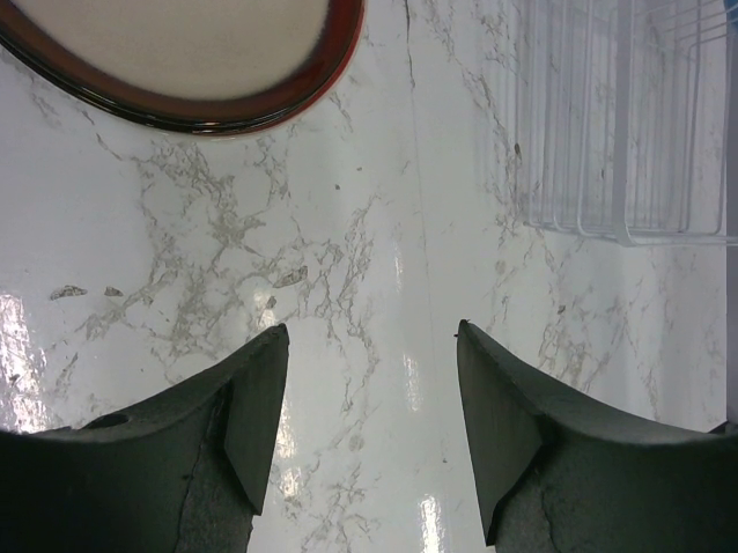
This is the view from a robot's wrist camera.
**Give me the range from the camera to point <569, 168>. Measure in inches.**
17.5 inches.

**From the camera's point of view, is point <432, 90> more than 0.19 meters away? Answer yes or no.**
Yes.

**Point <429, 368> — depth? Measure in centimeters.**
37.0 centimeters.

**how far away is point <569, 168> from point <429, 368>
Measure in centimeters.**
24.6 centimeters.

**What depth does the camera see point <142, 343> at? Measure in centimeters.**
26.5 centimeters.

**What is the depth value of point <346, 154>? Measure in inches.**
12.7 inches.

